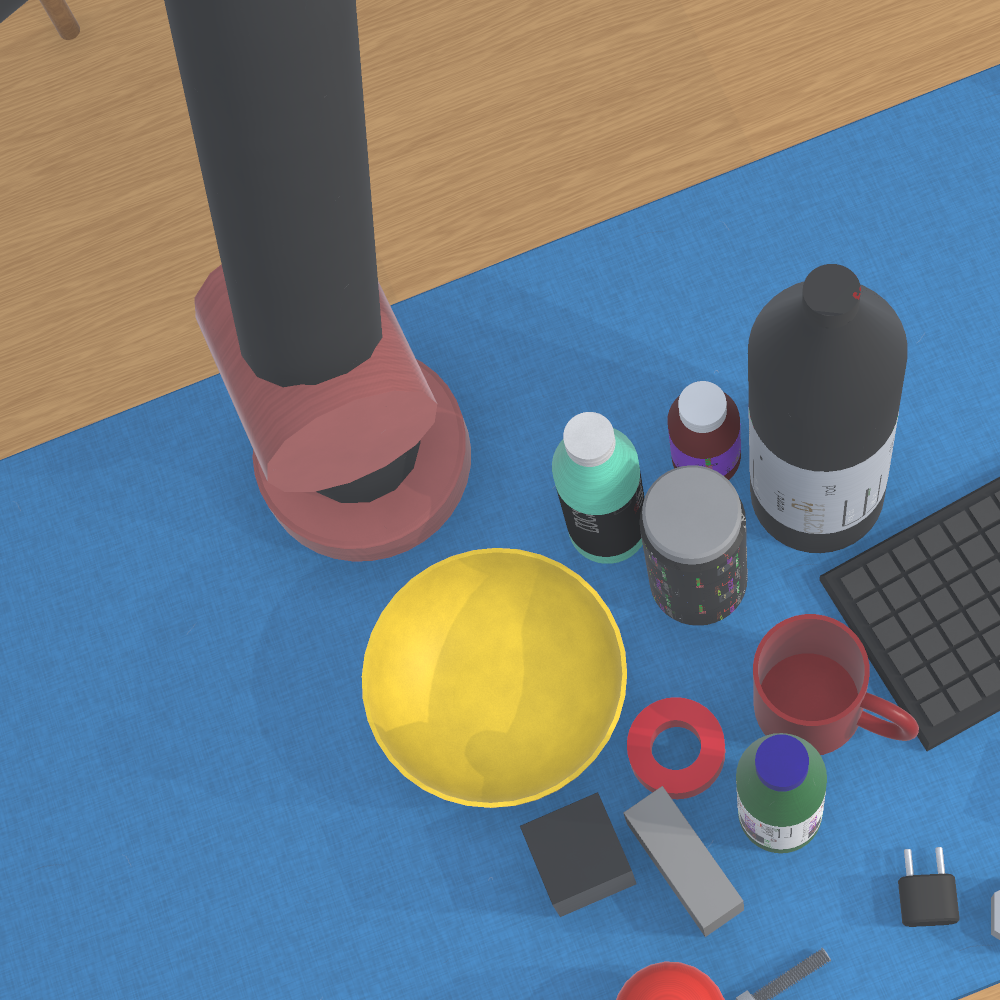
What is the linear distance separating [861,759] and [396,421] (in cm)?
36.6

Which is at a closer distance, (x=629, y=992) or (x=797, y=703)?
(x=629, y=992)

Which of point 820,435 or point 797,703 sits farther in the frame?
point 797,703

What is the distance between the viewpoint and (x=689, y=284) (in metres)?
1.44

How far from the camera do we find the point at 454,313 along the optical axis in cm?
145.5

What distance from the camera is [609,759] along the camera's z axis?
133.8cm

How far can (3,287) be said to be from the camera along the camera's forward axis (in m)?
2.57

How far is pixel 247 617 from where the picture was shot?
4.589 ft

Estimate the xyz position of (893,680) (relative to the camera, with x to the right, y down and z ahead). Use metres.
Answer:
(0.248, 0.114, 1.319)

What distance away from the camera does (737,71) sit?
2550 millimetres

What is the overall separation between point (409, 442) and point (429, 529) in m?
0.13

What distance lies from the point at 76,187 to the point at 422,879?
1504 mm

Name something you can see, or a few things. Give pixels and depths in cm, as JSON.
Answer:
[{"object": "mug", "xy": [820, 685], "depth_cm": 133.4}, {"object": "block", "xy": [684, 861], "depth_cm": 127.2}]

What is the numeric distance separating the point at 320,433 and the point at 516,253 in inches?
52.20

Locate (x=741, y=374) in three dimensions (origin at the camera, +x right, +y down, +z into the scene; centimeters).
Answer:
(16.3, -8.5, 141.5)

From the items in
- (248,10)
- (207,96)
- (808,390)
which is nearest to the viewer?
(248,10)

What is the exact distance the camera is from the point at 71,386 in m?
2.52

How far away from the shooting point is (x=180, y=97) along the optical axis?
8.634ft
